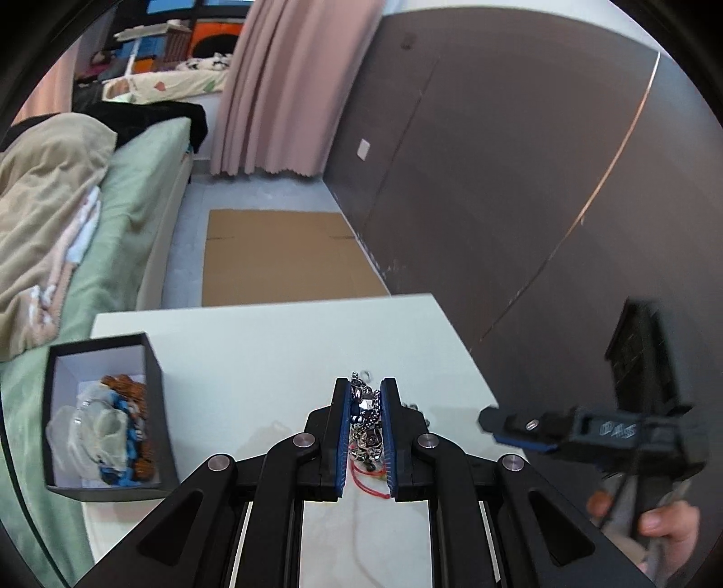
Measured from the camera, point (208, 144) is 111.9 cm away.
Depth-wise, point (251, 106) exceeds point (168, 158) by 47.7 cm.
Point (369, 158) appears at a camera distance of 113.9 cm.
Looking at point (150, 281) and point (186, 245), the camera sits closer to point (150, 281).
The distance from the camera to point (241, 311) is 27.7 cm.
